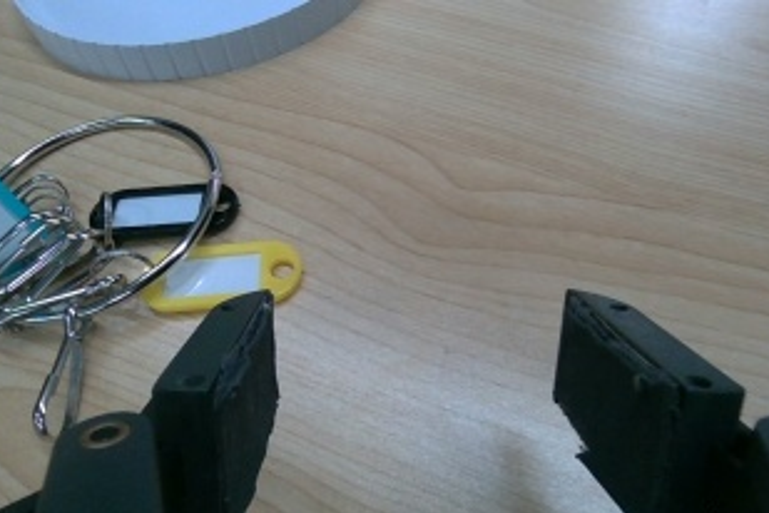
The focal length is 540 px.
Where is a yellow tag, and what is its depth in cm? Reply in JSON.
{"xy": [225, 270], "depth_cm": 16.0}
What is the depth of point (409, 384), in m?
0.14
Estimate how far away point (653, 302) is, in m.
0.15
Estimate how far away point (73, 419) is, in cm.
14.2
